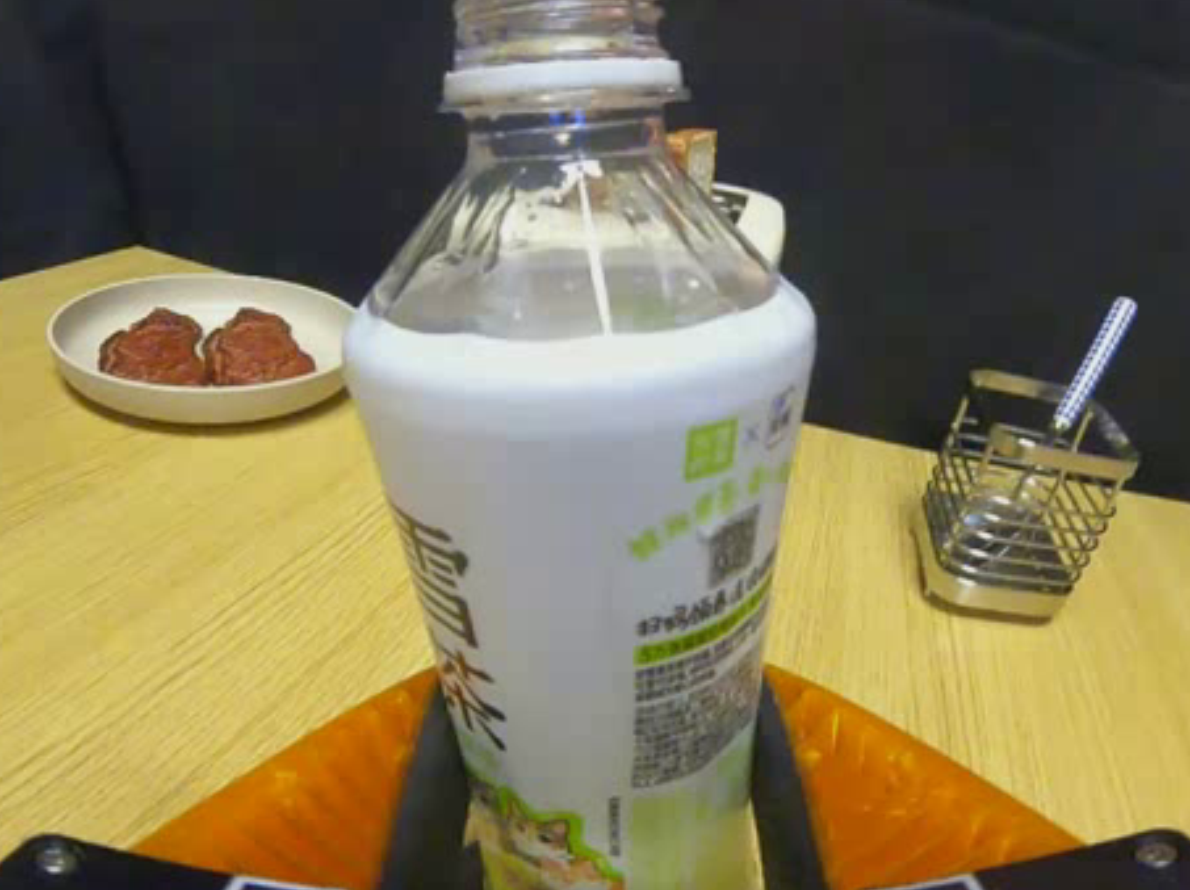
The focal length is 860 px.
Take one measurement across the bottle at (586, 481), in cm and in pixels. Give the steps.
Physical size ≈ 4.6 cm
Edges: (376, 462), (784, 499)
Size in the image = sqrt((784 - 376)^2 + (499 - 462)^2) = 410 px
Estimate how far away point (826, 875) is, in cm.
7.9
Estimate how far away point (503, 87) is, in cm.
9.0
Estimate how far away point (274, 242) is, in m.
0.60
